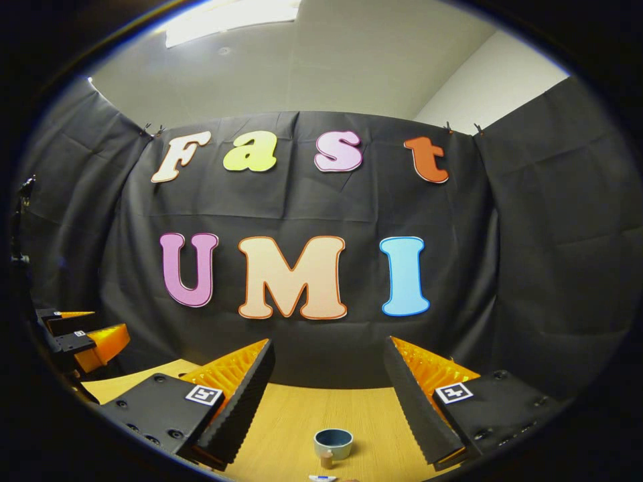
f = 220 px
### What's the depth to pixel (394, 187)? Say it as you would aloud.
eight hundred ninety-five millimetres

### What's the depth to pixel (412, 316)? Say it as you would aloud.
six hundred seventy-six millimetres

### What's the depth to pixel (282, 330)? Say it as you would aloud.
six hundred sixty-eight millimetres

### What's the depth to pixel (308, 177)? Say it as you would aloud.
eight hundred seventy millimetres

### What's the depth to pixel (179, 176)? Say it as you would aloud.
seven hundred seventy-three millimetres

